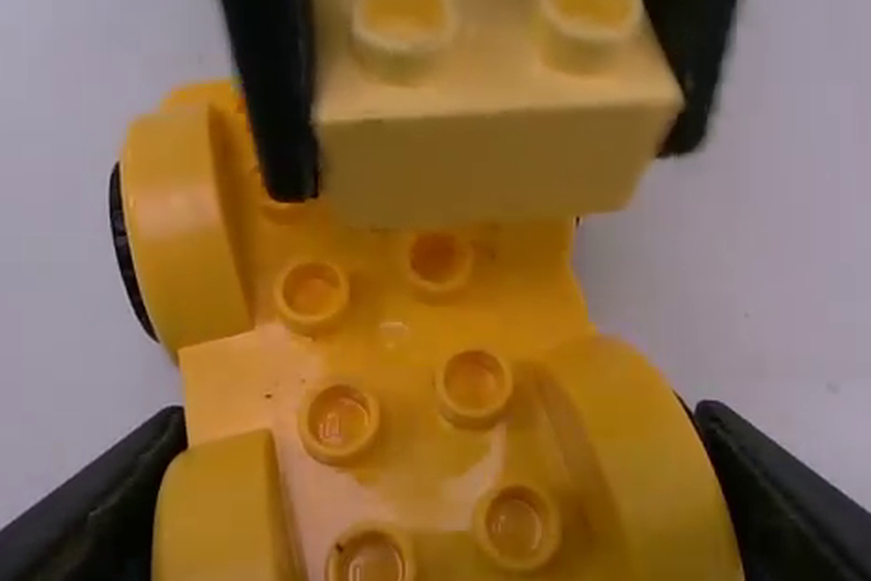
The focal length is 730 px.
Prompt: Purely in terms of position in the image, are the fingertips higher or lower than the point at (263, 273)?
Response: lower

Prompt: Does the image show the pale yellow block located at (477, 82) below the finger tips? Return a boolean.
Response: false

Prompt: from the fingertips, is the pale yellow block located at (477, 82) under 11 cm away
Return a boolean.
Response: true

